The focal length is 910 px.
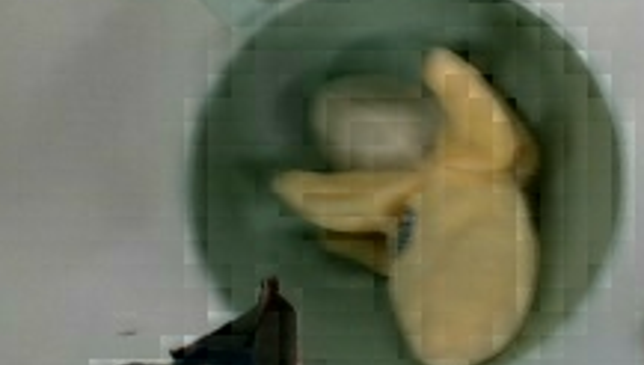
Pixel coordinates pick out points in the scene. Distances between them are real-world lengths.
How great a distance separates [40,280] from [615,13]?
22.5cm

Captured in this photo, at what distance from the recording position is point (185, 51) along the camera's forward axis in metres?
0.33

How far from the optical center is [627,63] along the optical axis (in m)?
0.33

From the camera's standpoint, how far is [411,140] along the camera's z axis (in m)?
0.31

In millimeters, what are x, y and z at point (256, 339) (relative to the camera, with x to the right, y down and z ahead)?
(-10, 23, 134)

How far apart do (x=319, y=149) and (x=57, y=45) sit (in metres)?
0.10

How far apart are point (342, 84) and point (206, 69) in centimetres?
5.0

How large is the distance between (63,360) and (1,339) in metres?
0.02

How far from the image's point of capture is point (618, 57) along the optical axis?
327 millimetres

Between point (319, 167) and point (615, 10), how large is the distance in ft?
0.40

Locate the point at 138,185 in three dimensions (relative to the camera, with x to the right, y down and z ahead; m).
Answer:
(-0.065, 0.001, 0.322)

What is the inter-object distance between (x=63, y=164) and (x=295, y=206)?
84 millimetres

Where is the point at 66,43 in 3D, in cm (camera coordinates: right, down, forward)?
(-9.2, -5.0, 33.1)

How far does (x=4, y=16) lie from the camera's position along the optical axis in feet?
1.09

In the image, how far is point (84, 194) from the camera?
322 mm

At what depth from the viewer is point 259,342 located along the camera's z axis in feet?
0.44

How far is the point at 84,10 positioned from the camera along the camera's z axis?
0.33 metres

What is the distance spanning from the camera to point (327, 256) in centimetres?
31.6
